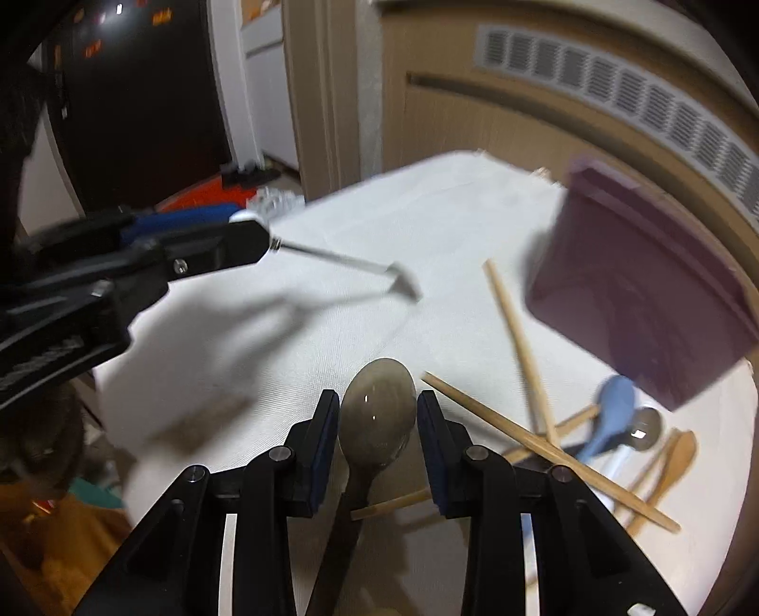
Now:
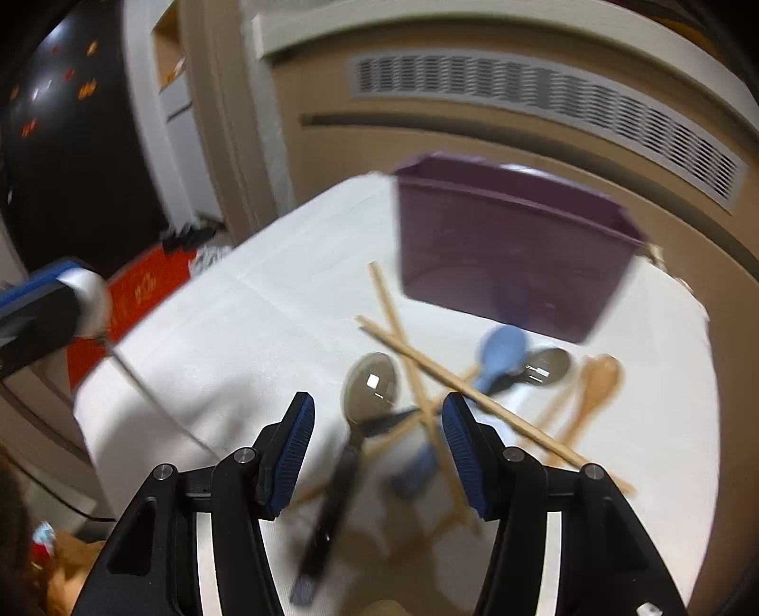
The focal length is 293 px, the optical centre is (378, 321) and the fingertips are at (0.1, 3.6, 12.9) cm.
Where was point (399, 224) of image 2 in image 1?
[550, 232]
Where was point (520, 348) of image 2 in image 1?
[631, 406]
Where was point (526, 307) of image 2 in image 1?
[636, 357]
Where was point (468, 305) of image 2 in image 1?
[587, 340]
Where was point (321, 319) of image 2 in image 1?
[435, 319]
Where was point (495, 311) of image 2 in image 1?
[610, 354]
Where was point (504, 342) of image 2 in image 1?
[623, 398]
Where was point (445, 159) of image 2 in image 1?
[605, 175]
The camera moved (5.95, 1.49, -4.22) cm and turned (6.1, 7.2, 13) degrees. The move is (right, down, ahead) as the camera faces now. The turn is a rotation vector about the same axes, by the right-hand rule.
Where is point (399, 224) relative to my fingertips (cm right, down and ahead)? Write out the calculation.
Same point in image 1: (550, 232)
Lens distortion: too large to triangulate
Estimated depth ≈ 19.5 cm
Right of the camera ≈ 1.4 cm
Down from the camera ≈ -6.7 cm
Offset = (right, down, depth) - fingertips = (1.4, -6.7, 19.5) - (0.1, 3.6, 12.9) = (1.3, -10.3, 6.6) cm
Is that point where the fingertips would close? no
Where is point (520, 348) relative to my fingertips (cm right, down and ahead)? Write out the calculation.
Same point in image 1: (631, 406)
Lens distortion: too large to triangulate
Estimated depth ≈ 18.8 cm
Right of the camera ≈ 10.0 cm
Down from the camera ≈ 1.9 cm
Offset = (right, down, depth) - fingertips = (10.0, 1.9, 18.8) - (0.1, 3.6, 12.9) = (9.9, -1.7, 5.9) cm
Is that point where the fingertips would close? no
